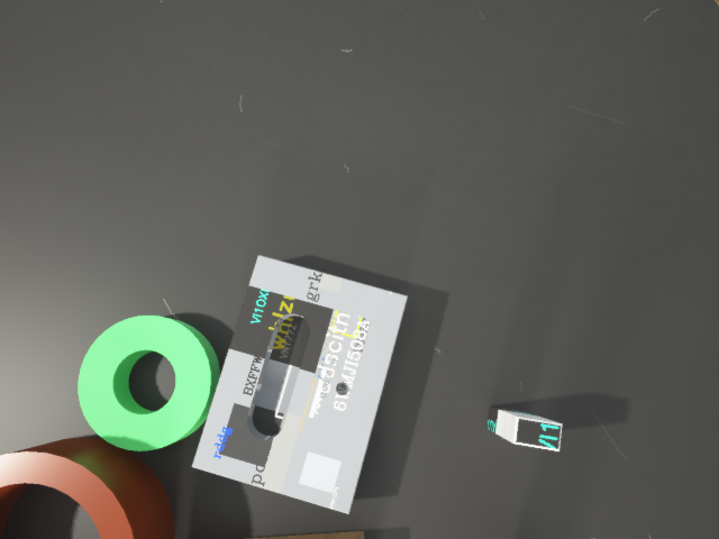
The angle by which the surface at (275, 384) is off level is 0°.
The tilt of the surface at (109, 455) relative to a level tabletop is 90°.
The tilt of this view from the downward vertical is 9°.
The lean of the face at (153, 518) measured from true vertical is 0°.
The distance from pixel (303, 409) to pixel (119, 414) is 4 in.
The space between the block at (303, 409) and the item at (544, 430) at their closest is 2 in.
